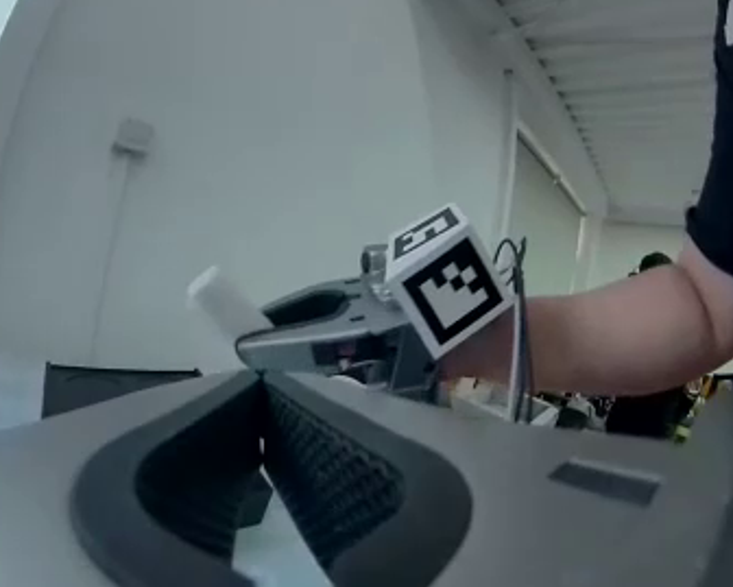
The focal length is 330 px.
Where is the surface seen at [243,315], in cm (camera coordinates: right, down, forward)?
(-9.3, 2.0, 24.6)

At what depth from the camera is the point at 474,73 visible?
1733 mm

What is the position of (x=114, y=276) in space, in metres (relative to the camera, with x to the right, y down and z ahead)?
(-0.574, -0.014, 0.620)

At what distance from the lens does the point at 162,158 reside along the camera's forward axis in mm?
628

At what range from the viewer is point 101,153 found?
0.518 m

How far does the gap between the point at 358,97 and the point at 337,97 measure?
0.372 feet

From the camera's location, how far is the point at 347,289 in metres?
0.295

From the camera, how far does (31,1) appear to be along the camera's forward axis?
0.874 ft

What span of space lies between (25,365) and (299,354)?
23.07 inches

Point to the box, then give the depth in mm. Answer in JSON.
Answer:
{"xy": [105, 385], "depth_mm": 372}

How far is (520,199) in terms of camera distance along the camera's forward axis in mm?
3108

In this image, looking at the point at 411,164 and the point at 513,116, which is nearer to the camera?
the point at 411,164

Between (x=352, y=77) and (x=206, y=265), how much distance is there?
83.6 cm

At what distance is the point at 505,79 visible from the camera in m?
2.145

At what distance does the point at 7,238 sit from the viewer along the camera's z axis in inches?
16.34

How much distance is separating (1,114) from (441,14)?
1.954m

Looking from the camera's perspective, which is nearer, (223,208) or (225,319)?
(225,319)

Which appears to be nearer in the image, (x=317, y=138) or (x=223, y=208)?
(x=223, y=208)
